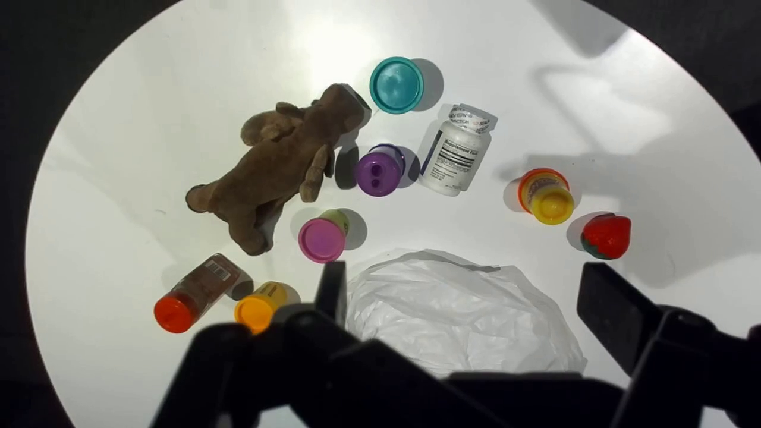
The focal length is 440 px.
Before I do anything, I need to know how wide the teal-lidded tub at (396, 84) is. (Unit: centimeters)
about 5.0 centimeters
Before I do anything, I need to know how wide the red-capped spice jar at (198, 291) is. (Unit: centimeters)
about 4.3 centimeters
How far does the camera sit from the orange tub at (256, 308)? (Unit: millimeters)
about 503 millimeters
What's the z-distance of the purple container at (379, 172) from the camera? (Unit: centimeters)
about 42.5 centimeters
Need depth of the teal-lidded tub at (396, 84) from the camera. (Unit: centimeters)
about 40.1 centimeters
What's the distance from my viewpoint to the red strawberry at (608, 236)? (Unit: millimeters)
about 427 millimeters
